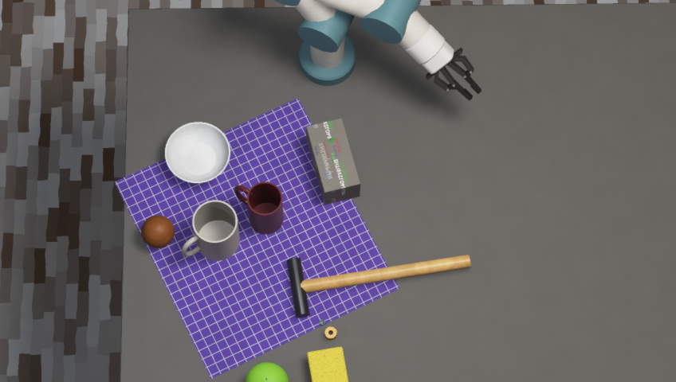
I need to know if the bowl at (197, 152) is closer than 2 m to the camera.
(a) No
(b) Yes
a
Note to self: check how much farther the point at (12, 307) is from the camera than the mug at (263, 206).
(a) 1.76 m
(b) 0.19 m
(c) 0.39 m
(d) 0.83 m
d
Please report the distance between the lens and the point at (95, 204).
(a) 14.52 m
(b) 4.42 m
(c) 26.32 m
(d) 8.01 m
b
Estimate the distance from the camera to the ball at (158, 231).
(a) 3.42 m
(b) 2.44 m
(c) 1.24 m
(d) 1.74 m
a
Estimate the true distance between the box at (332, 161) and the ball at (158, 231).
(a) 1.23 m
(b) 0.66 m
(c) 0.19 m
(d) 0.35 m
d
